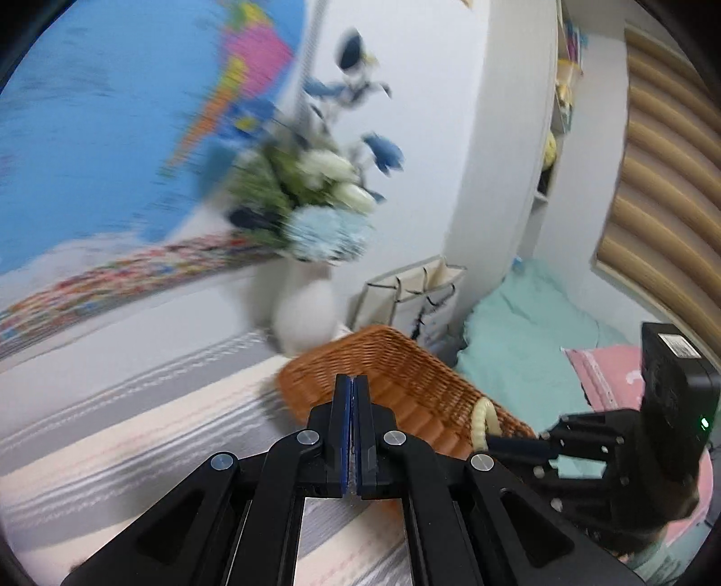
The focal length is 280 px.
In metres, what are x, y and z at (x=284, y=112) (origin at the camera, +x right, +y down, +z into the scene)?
(-0.089, -0.249, 0.283)

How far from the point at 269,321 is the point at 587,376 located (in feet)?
2.549

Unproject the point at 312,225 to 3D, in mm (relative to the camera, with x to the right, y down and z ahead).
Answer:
(-45, -86, 280)

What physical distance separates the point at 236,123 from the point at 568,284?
1426mm

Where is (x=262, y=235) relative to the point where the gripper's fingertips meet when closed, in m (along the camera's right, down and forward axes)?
(-0.101, -0.115, 0.158)

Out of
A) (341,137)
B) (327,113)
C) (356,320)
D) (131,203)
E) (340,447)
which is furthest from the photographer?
(356,320)

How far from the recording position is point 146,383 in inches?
11.49

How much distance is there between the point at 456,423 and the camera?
0.321 meters

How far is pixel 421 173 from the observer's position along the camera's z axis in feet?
1.818

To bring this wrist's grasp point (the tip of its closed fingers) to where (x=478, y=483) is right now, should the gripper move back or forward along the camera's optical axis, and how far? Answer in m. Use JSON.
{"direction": "back", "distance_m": 0.075}

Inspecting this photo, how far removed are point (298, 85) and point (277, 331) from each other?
0.346m

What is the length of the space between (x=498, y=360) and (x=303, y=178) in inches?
15.97

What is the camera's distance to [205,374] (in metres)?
0.341

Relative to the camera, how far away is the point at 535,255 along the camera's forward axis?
44.73 inches

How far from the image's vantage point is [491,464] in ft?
0.202

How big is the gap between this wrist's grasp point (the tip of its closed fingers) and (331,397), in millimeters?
236

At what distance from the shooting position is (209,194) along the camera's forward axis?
279mm

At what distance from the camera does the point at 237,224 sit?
288mm

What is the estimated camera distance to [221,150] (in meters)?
0.259

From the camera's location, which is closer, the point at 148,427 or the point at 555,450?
the point at 555,450

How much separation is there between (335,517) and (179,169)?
1.335 feet

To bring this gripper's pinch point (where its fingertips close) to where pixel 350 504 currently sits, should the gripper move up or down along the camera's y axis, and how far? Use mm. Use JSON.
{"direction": "down", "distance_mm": 172}

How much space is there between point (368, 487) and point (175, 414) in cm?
32.8

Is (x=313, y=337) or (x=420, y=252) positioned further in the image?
(x=420, y=252)

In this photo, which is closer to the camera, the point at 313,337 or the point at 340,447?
the point at 340,447

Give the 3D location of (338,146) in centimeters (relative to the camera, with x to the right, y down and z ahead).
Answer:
(-2.4, -24.5, 36.9)

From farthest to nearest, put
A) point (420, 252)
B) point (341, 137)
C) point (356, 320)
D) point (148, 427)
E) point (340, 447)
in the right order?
1. point (420, 252)
2. point (356, 320)
3. point (341, 137)
4. point (148, 427)
5. point (340, 447)
